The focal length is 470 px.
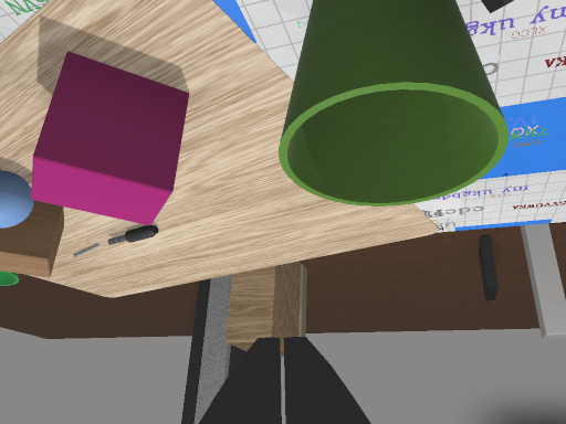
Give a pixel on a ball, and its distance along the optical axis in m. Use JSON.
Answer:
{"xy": [13, 199], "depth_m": 0.332}

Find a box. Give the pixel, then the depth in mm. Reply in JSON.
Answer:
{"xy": [108, 141], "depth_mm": 226}

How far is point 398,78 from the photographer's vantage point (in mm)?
130

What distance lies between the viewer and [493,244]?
2.486 m

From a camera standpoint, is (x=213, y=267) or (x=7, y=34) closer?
(x=7, y=34)

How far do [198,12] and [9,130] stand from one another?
171 mm

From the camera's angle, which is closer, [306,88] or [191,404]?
[306,88]

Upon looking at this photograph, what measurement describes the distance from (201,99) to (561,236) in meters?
2.554

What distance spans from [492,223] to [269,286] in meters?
1.720

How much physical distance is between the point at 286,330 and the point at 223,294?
1.412ft

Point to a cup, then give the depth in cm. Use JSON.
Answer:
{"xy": [389, 126], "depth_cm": 20.5}

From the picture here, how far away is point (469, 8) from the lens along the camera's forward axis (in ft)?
0.662

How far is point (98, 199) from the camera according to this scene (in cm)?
24.2

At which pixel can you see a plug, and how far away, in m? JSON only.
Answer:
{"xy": [135, 234], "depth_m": 0.430}

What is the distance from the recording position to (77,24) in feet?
0.720

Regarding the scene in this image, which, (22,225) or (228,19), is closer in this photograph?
(228,19)

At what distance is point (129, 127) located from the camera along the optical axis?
0.234 metres

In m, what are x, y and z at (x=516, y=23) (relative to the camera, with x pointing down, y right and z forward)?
(-0.084, 0.105, 0.208)

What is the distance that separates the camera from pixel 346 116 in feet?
0.674

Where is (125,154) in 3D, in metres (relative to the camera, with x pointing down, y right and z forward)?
(-0.028, -0.077, 0.228)

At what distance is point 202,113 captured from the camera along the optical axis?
27.6 centimetres
